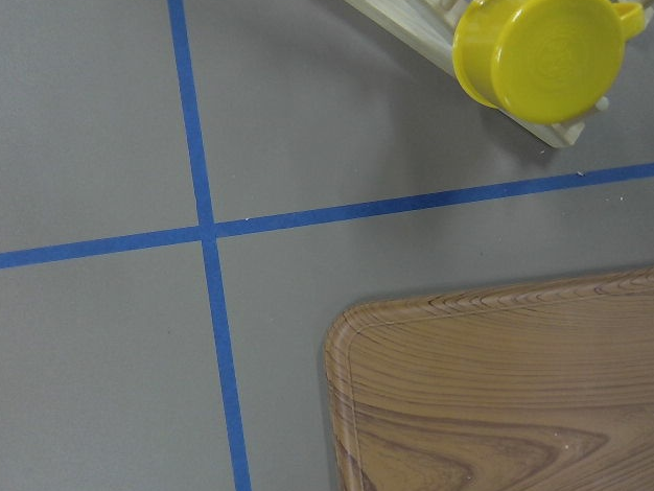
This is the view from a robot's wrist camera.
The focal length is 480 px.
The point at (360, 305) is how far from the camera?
~12.6 inches
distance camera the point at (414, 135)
~13.2 inches
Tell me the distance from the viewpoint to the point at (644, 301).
~13.0 inches
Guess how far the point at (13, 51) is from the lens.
~12.4 inches
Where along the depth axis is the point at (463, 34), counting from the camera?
~11.4 inches
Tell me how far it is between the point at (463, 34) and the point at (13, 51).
~11.3 inches
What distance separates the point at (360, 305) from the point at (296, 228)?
~2.6 inches
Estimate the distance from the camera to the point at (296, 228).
~12.8 inches
